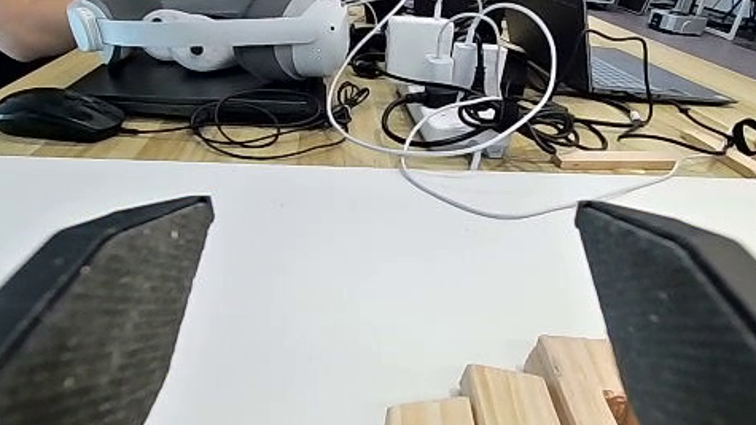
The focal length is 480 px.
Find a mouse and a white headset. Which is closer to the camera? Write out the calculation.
Mouse: pixel (43, 113), depth ~ 40.7 cm
White headset: pixel (207, 27), depth ~ 47.9 cm
Depths: 40.7 < 47.9
Answer: mouse
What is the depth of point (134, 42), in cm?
47.7
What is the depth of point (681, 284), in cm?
6.4
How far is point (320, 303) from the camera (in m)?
0.271
